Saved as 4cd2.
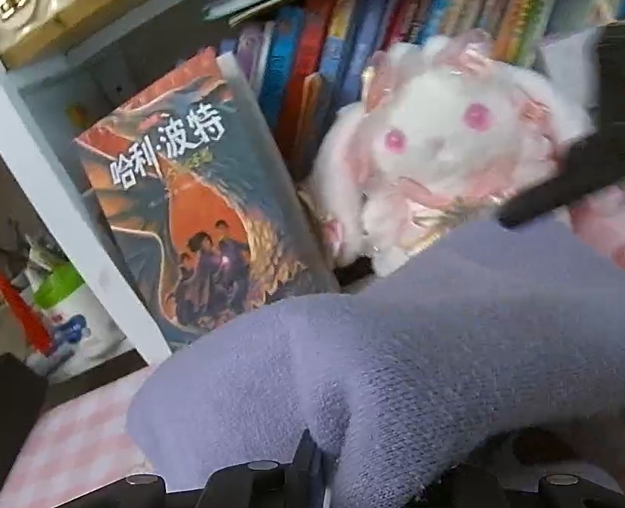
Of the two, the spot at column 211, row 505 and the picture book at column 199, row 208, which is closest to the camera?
the spot at column 211, row 505
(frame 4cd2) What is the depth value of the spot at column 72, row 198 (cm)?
46.7cm
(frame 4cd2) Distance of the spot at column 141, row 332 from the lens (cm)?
52.1cm
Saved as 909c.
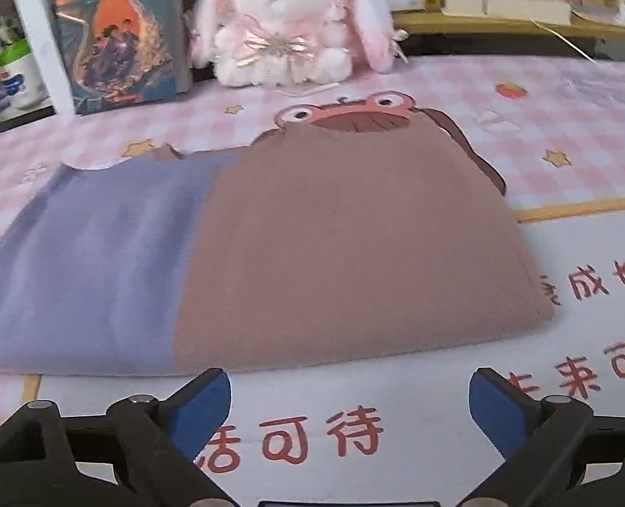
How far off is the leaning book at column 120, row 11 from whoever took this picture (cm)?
46.1cm
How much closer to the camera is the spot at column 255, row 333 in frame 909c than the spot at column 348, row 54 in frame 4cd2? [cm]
25.9cm
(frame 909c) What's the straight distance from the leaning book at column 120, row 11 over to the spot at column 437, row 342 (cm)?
49.7cm
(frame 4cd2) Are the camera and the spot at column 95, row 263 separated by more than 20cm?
yes
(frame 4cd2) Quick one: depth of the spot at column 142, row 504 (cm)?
8.1cm
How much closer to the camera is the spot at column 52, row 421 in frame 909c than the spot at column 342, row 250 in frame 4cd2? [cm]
36.8cm
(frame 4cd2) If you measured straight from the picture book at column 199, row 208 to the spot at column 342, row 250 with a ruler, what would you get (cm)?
12.0cm
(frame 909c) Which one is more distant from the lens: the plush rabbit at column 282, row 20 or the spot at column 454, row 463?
the plush rabbit at column 282, row 20
